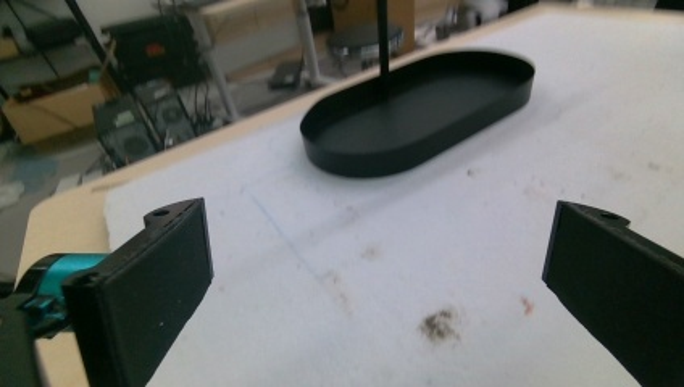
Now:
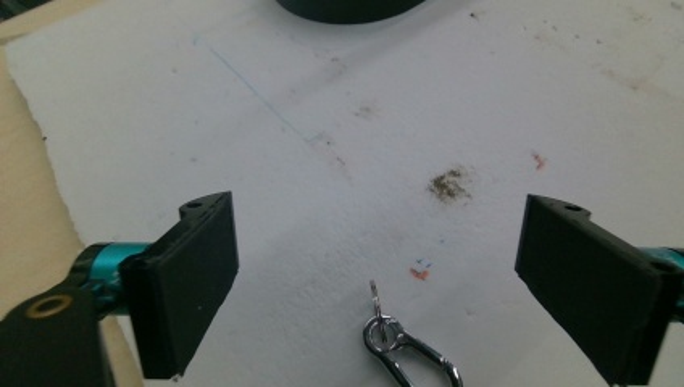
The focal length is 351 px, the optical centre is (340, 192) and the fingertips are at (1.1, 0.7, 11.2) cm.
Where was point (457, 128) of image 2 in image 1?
[450, 270]
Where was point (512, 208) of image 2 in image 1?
[499, 353]
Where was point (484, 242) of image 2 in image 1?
[470, 385]
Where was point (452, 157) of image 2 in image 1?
[444, 298]
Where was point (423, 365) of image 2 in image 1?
out of view
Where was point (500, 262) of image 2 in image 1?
out of view
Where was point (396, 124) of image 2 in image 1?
[395, 265]
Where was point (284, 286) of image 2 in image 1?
out of view
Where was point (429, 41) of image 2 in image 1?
[431, 193]
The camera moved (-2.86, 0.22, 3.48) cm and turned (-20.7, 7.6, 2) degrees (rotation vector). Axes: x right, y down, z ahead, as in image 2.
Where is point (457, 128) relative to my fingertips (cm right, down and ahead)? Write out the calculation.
Match in image 1: (450, 270)
Lens distortion: small
Without the rotation = (450, 270) rotated by (20.7, -7.6, -2) degrees = (400, 138)
Disparity in x = 400 − 457 = -57 px
Pixels from centre = 400 − 340 = 60 px
Depth = (focal length × move right − pixels from centre × move ahead) / disparity = (351 × (-2.86) − 60 × 3.48) / (-57) = (-1003.86 − 208.8) / (-57) = -1212.66 / (-57) = 21.3 cm
Right of the camera = (x − centre x) × depth / focal length = (457 − 340) × 21.3 / 351 = 7.1 cm
Down from the camera = (y − centre y) × depth / focal length = (128 − 192) × 21.3 / 351 = -3.9 cm
Offset = (right, down, depth) − fingertips = (7.1, -3.9, 21.3) − (1.1, 0.7, 11.2) = (6.0, -4.6, 10.1) cm
Would the fingertips close on that exact spot? no
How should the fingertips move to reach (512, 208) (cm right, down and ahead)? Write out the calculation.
Match in image 1: (499, 353)
Lens distortion: small
Without the rotation = (499, 353) rotated by (20.7, -7.6, -2) degrees = (437, 208)
Disparity in x = 437 − 512 = -75 px
Pixels from centre = 437 − 340 = 97 px
Depth = (focal length × move right − pixels from centre × move ahead) / disparity = (351 × (-2.86) − 97 × 3.48) / (-75) = (-1003.86 − 337.56) / (-75) = -1341.42 / (-75) = 17.9 cm
Right of the camera = (x − centre x) × depth / focal length = (512 − 340) × 17.9 / 351 = 8.8 cm
Down from the camera = (y − centre y) × depth / focal length = (208 − 192) × 17.9 / 351 = 0.8 cm
Offset = (right, down, depth) − fingertips = (8.8, 0.8, 17.9) − (1.1, 0.7, 11.2) = (7.7, 0.1, 6.7) cm
Would the fingertips close on that exact spot? no
